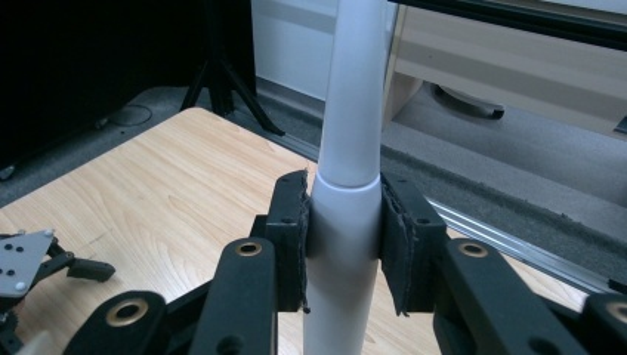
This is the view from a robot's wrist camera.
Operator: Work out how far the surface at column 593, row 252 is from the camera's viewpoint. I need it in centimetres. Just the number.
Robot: 109.3
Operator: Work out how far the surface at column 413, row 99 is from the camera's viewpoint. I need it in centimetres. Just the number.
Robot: 175.7
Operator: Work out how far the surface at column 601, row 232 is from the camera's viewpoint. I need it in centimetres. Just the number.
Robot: 114.9
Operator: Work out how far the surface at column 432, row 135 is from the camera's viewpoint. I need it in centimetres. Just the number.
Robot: 153.3
